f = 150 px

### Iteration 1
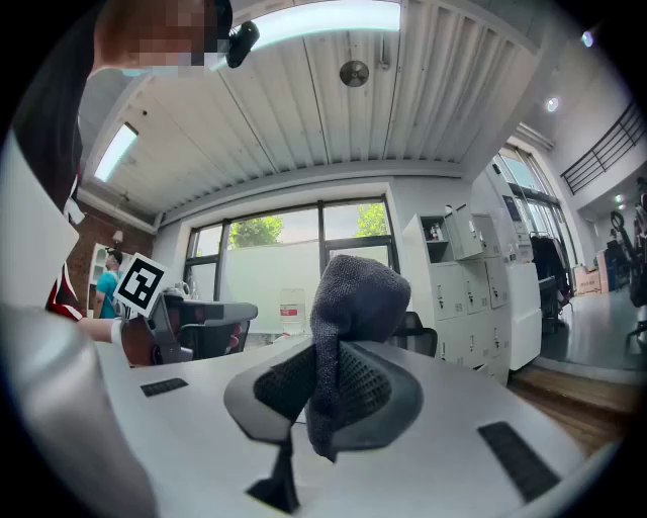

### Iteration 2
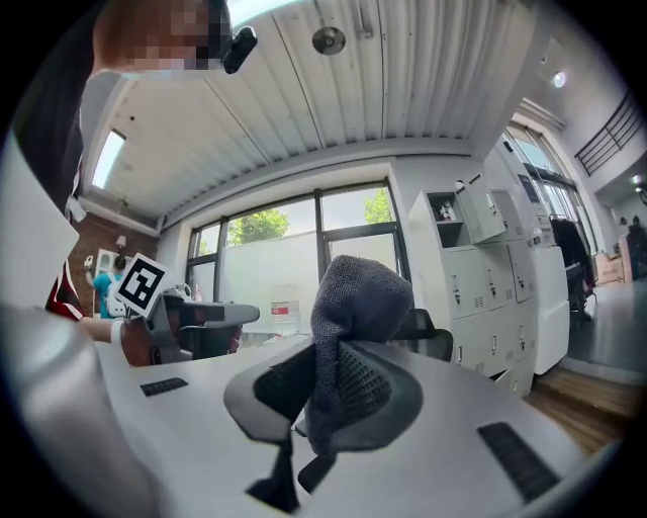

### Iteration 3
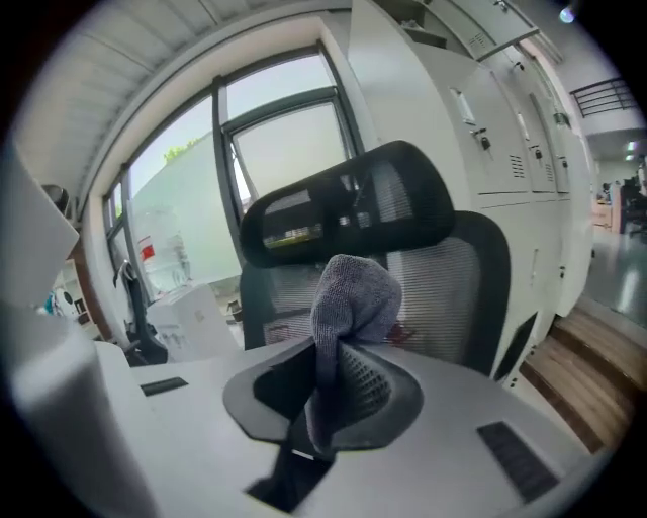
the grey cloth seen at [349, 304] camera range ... 9.6 cm
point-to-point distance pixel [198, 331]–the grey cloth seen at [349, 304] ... 92.4 cm
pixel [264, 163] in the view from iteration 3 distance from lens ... 105.3 cm
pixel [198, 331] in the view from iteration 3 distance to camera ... 61.2 cm
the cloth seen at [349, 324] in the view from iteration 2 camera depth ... 9.6 cm
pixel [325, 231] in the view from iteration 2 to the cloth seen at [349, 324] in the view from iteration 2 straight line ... 187.1 cm
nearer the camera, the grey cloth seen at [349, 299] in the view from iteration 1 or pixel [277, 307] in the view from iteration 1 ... the grey cloth seen at [349, 299] in the view from iteration 1
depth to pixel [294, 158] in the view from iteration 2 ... 182.7 cm
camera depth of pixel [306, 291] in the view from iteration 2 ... 185.3 cm
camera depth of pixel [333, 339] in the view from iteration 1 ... 9.4 cm
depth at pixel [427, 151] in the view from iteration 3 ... 33.2 cm
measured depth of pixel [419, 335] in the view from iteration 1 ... 94.4 cm
